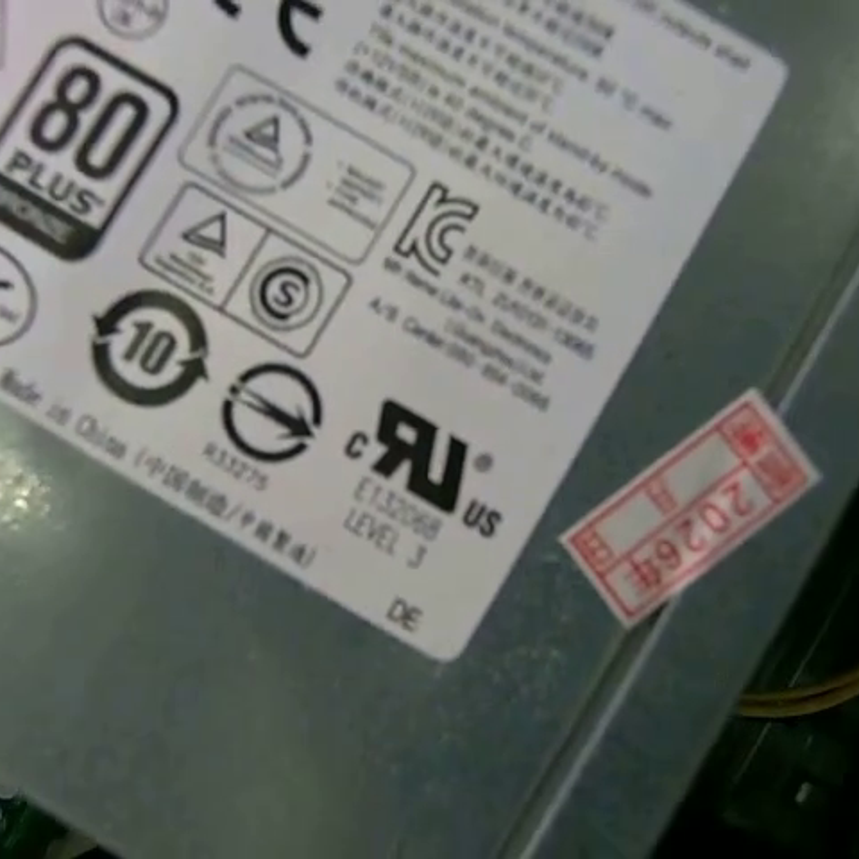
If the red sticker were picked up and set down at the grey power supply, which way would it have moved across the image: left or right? Left
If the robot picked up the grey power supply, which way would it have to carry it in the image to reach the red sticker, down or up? Up
